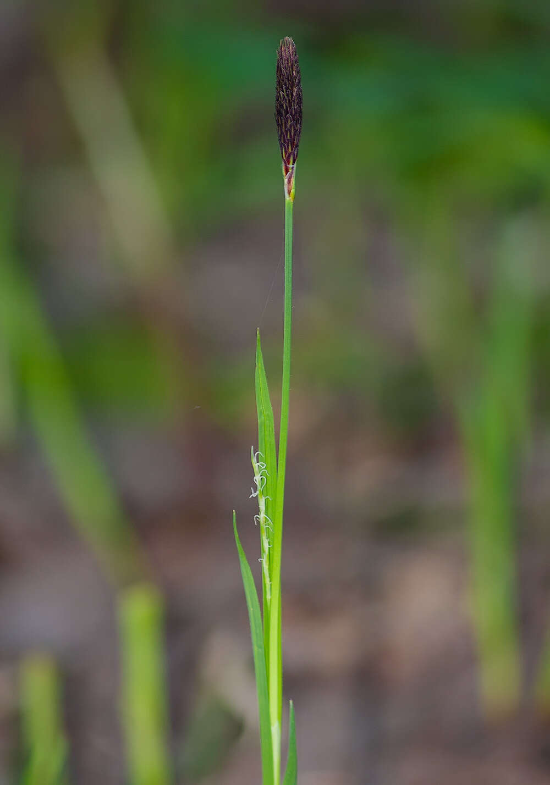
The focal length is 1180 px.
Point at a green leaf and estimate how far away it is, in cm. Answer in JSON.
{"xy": [267, 459], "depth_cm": 18.9}
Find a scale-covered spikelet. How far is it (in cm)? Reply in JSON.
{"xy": [287, 108], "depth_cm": 18.0}
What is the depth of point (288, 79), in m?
0.180
